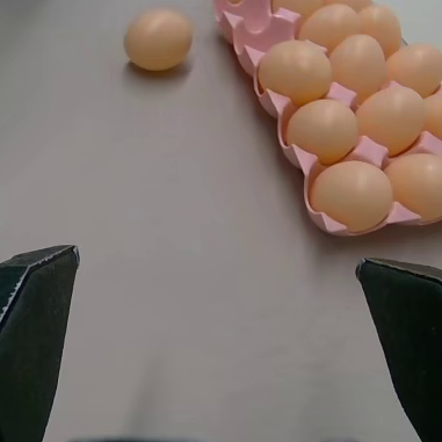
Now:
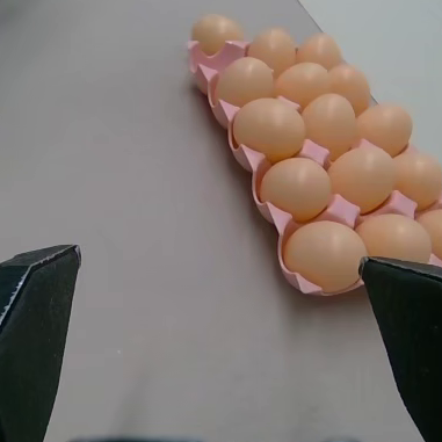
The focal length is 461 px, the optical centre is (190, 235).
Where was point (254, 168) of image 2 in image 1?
[280, 113]
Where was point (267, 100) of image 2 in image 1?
[293, 44]
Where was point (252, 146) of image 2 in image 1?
[278, 91]
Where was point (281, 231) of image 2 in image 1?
[306, 173]
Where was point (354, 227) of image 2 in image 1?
[381, 167]
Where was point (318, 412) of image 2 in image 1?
[343, 345]
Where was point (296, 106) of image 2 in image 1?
[323, 49]
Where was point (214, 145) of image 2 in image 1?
[240, 94]
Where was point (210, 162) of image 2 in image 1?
[237, 111]
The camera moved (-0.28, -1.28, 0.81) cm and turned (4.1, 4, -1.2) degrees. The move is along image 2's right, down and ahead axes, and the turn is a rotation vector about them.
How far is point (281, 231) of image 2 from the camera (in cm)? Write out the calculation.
In image 1: (306, 173)
Lens distortion: small
With the camera's turn undone = (306, 173) rotated by (-4.1, -4, 1.2) degrees = (273, 209)
Shift in y = 209 - 231 = -22 px
Pixels from centre = 209 - 235 = -26 px
Depth = (focal length · move down - pixels from centre · move ahead) / shift = (461 · (-1.28) - (-26) · 0.81) / (-22) = (-590.08 - (-21.06)) / (-22) = -569.02 / (-22) = 25.9 cm
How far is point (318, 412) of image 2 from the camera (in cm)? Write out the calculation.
In image 1: (343, 345)
Lens distortion: small
With the camera's turn undone = (343, 345) rotated by (-4.1, -4, 1.2) degrees = (308, 381)
Shift in y = 381 - 412 = -31 px
Pixels from centre = 381 - 235 = 146 px
Depth = (focal length · move down - pixels from centre · move ahead) / shift = (461 · (-1.28) - 146 · 0.81) / (-31) = (-590.08 - 118.26) / (-31) = -708.34 / (-31) = 22.8 cm
